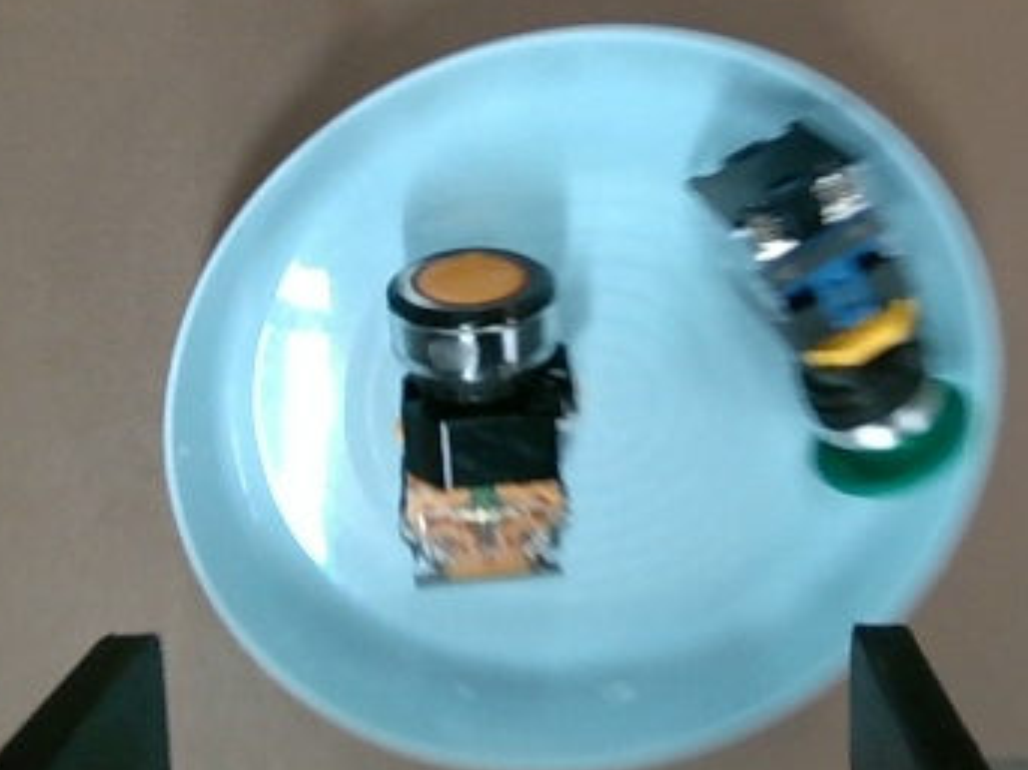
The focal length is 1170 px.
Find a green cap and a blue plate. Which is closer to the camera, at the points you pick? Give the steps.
Green cap: at (846, 331), depth ≈ 23.7 cm
Blue plate: at (265, 531), depth ≈ 27.0 cm
Compare the depths: 23.7 < 27.0
Closer: green cap
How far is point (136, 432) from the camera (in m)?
0.262
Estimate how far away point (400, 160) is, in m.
0.245
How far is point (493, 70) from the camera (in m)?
0.233
